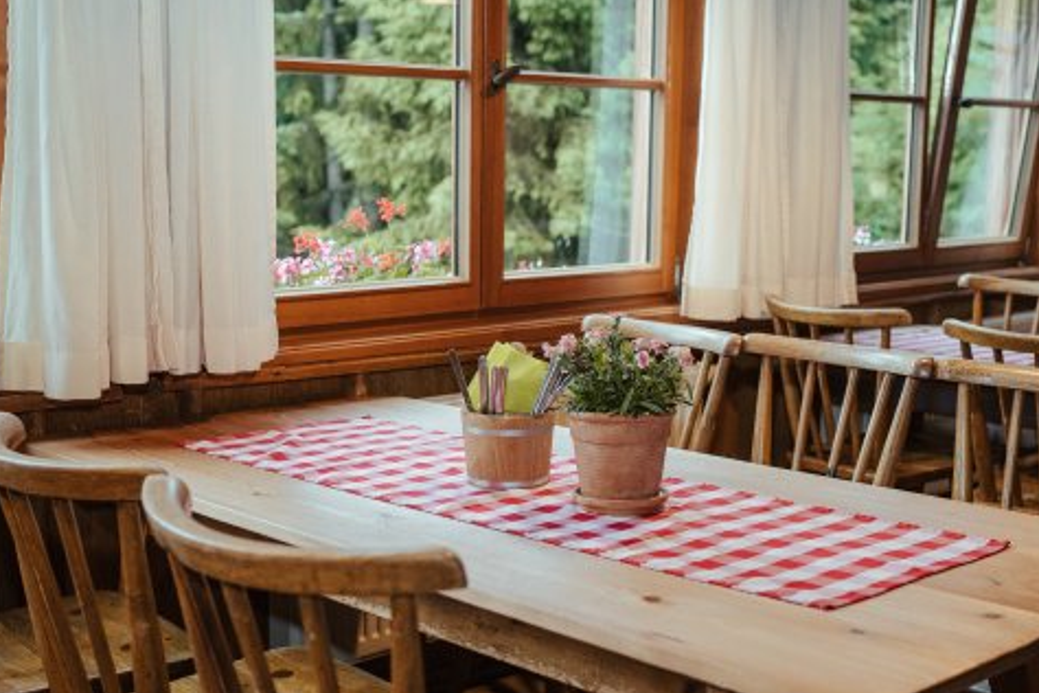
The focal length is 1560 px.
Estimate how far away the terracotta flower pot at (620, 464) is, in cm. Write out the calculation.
Endpoints: (569, 426), (671, 426)
Real size: about 14.5 cm
Size in the image = 671 - 569 = 102 px
Distance from the camera = focal length * real size / size in the image = 1560 * 14.5 / 102 = 221.8 cm
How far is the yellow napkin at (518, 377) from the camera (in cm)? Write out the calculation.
Endpoints: (505, 341), (478, 406)
Real size: about 10.6 cm
Size in the image = sqrt((505 - 478)^2 + (406 - 341)^2) = 70 px
Distance from the camera = focal length * real size / size in the image = 1560 * 10.6 / 70 = 236.2 cm
